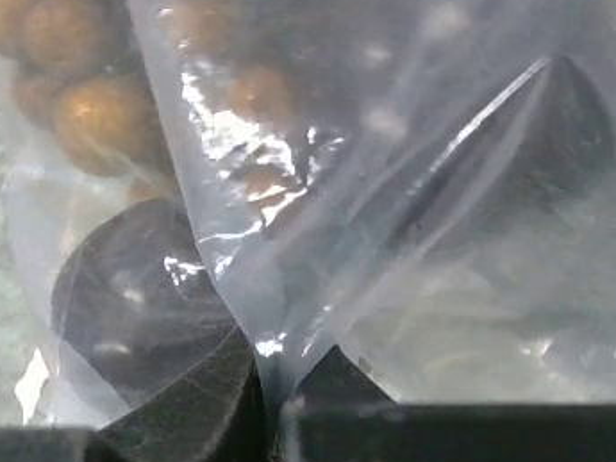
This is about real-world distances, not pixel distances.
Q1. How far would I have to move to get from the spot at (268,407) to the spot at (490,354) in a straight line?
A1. 12.8 cm

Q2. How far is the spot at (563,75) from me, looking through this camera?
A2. 18.8 cm

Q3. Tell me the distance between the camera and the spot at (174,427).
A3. 7.9 cm

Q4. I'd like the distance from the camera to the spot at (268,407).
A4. 8.6 cm

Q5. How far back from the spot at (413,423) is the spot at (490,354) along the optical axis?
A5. 16.6 cm

